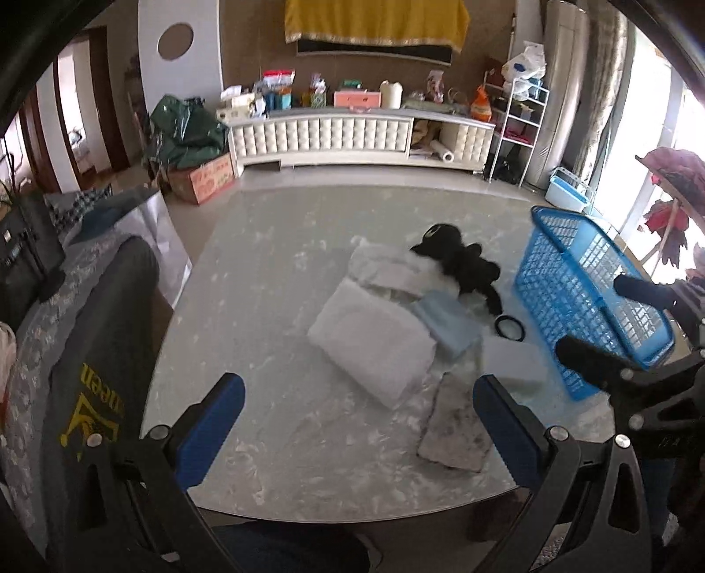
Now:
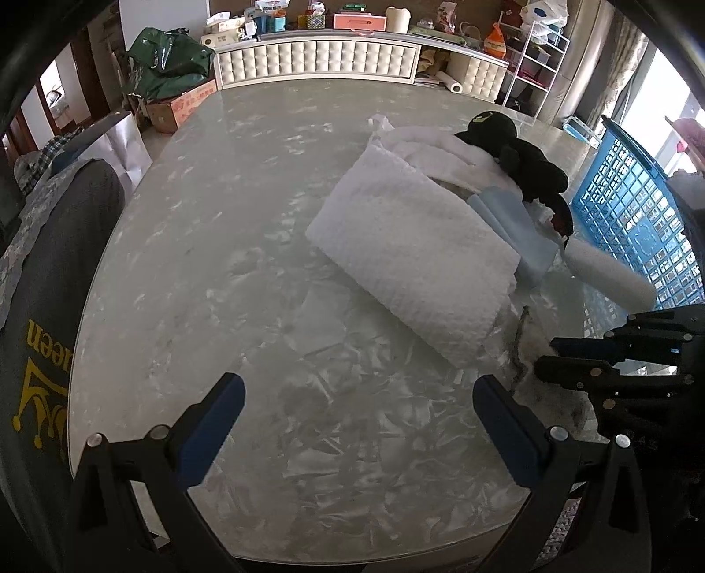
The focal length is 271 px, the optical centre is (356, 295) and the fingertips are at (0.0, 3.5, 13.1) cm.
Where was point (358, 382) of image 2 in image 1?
[336, 417]
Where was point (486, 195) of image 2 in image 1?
[426, 297]
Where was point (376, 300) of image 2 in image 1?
[347, 372]
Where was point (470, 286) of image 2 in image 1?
[396, 365]
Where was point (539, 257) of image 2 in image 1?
[462, 337]
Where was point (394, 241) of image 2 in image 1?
[357, 340]
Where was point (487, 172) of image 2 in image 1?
[430, 277]
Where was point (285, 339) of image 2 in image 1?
[296, 394]
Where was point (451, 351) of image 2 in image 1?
[386, 400]
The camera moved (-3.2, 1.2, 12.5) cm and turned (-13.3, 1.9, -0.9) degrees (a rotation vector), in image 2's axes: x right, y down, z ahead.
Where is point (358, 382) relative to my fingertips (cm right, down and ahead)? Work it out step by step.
In image 1: (336, 417)
Lens distortion: too large to triangulate
Depth ~ 14.4 cm
Right of the camera ~ 0.1 cm
Down from the camera ~ 4.8 cm
Offset = (right, down, depth) - fingertips = (0.1, 4.8, 14.4) - (0.0, 3.5, 13.1) = (0.1, 1.3, 1.3) cm
Would closing now pinch that exact spot? maybe
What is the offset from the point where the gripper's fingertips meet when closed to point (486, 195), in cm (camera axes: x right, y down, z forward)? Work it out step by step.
In image 1: (426, 297)
Lens distortion: too large to triangulate
Depth ~ 20.5 cm
Right of the camera ~ 11.3 cm
Down from the camera ~ -8.7 cm
Offset = (right, down, depth) - fingertips = (11.3, -8.7, 20.5) - (0.0, 3.5, 13.1) = (11.3, -12.2, 7.4) cm
Would closing now pinch that exact spot? no
